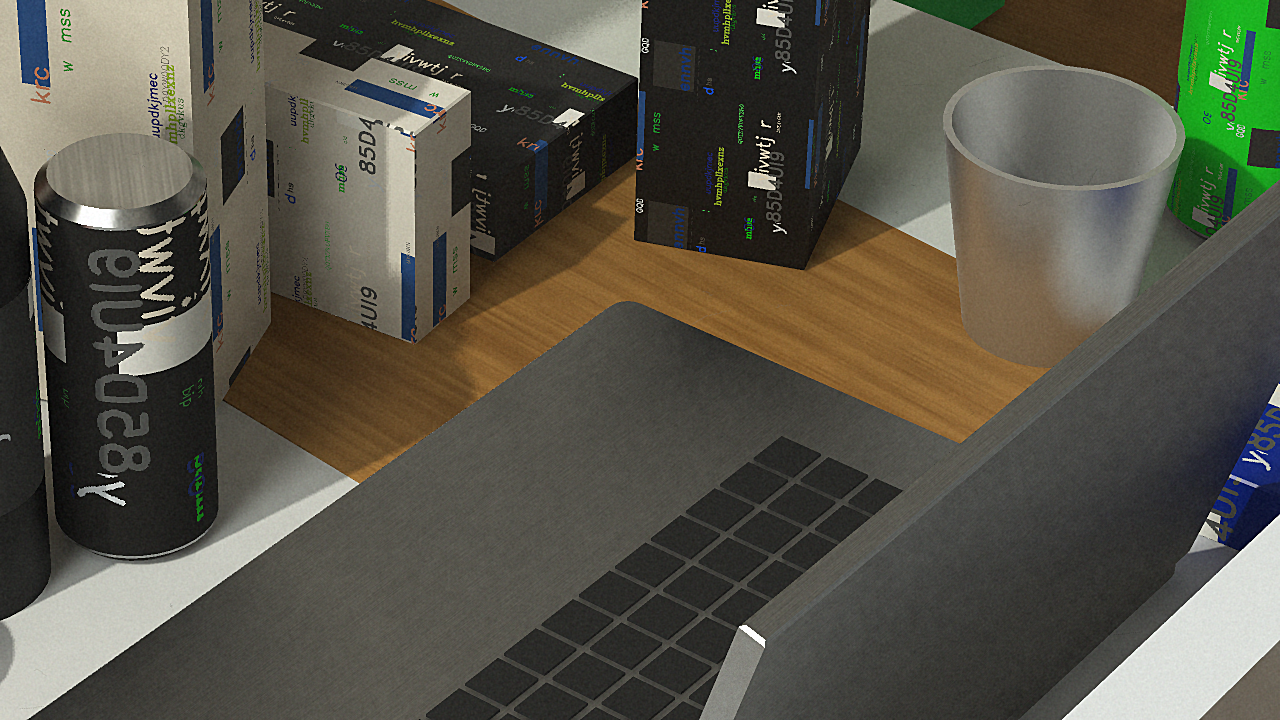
The estimated depth of the can at (128, 344) from the camera is 4 feet.
The z-distance from the camera to the cup at (1046, 234) is 4 feet.
The photo places point (718, 583) at a depth of 4 feet.
The z-distance from the camera to point (878, 20) is 5 feet.
Looking through the camera, point (1120, 334) is about 3 feet away.
In this image, the depth of point (1119, 259) is roughly 5 feet.
From the viewpoint of this photo, point (763, 178) is 5 feet away.
In camera coordinates, point (1098, 320) has a depth of 5 feet.
